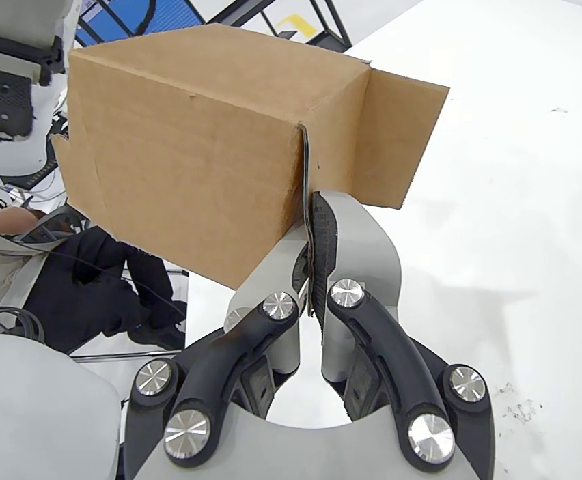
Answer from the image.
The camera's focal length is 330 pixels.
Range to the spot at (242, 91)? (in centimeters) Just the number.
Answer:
9.4
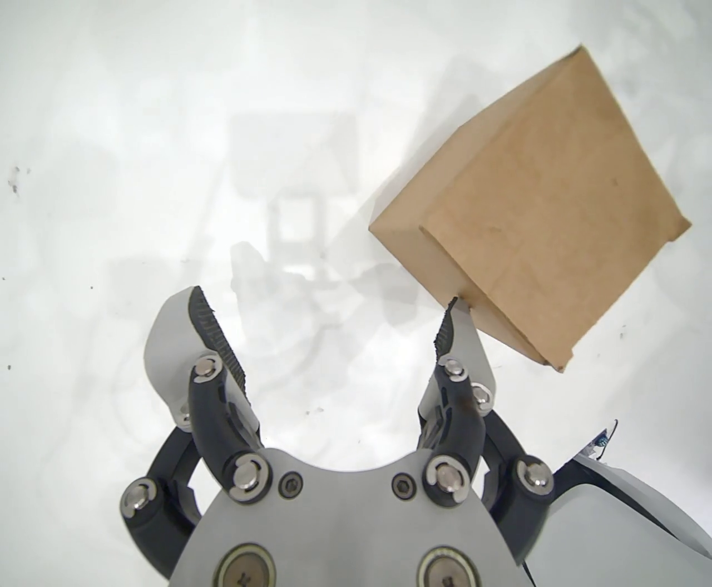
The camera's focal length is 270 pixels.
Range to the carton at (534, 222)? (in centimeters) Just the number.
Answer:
8.8
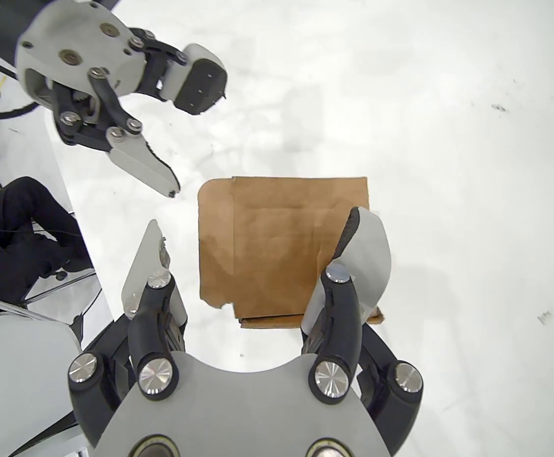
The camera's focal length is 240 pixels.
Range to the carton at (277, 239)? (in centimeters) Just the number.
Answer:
12.5
